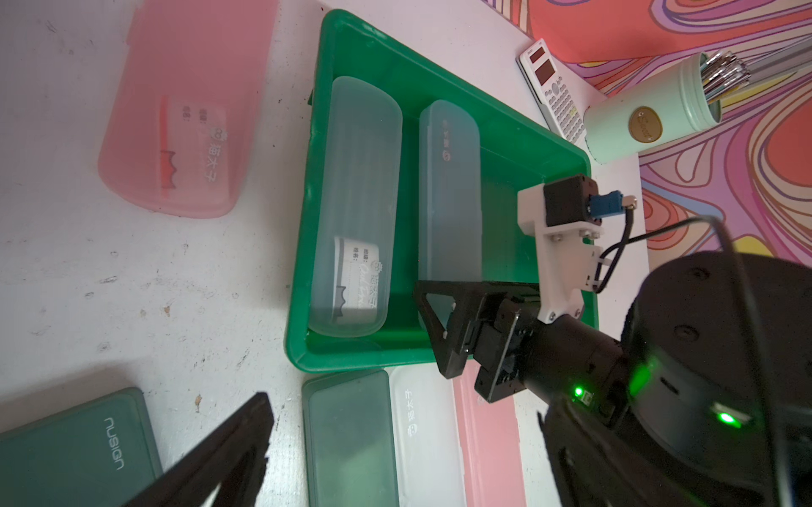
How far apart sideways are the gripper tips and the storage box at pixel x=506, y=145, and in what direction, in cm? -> For the storage box at pixel x=506, y=145: 12.7 centimeters to the right.
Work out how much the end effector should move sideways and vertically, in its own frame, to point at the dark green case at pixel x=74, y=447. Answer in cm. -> In the tool frame, pointing the fingers straight at the dark green case at pixel x=74, y=447 calls for a shift of 17.3 centimeters to the left and 6.5 centimeters down.
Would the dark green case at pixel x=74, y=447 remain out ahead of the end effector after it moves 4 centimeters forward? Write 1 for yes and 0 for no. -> 0
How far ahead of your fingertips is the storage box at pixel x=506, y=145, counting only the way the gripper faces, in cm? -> Around 31.8 centimeters to go.
